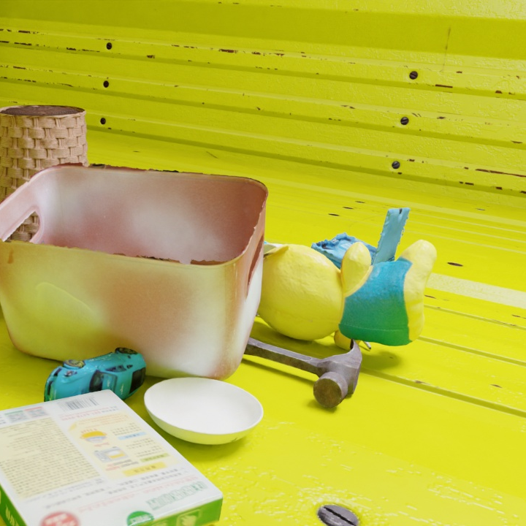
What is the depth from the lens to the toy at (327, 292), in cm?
78.9
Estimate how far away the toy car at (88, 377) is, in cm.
59.9
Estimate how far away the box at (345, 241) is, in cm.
97.6
